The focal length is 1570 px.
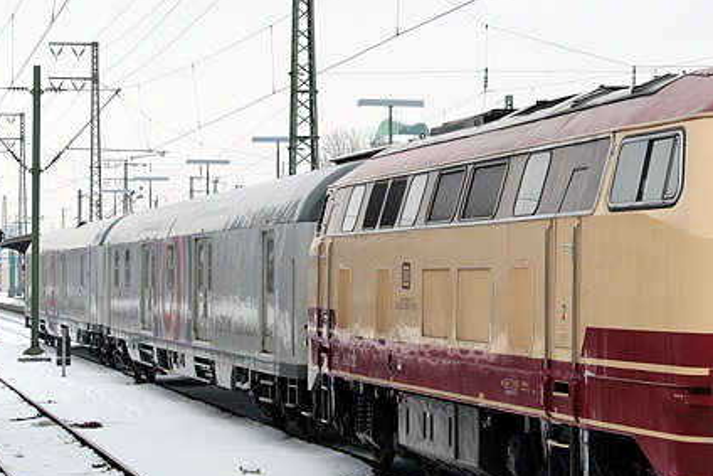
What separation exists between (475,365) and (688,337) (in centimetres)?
365

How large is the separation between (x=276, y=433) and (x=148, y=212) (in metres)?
11.4

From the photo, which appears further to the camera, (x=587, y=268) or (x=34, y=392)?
(x=34, y=392)

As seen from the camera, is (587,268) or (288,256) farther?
(288,256)

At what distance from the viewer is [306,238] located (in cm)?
1978

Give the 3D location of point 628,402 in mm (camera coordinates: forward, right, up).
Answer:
(10250, 1777, -1080)

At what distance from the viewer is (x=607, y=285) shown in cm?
1060

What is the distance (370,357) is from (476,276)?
11.0 feet

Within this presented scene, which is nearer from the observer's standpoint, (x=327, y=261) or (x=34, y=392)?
(x=327, y=261)

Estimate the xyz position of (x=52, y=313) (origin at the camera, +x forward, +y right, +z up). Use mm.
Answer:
(44144, -8305, -2053)

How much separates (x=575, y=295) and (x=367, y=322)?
17.6 feet

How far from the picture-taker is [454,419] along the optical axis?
14.1m

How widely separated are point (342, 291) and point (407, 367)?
2.64 m

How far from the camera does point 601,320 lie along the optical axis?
10.7m

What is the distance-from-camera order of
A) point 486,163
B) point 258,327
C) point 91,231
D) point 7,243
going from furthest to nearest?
point 7,243, point 91,231, point 258,327, point 486,163

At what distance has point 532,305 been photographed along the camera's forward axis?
11930mm

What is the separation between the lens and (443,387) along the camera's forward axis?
13845mm

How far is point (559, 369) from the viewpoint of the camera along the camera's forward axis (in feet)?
37.4

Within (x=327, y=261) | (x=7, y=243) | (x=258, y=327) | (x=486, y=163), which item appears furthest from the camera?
(x=7, y=243)

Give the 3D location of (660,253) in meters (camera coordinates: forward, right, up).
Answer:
(9.95, 1.94, -0.10)

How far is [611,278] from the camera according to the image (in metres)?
10.6

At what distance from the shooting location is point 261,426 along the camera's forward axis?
2283 centimetres

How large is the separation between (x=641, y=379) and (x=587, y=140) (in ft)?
6.76
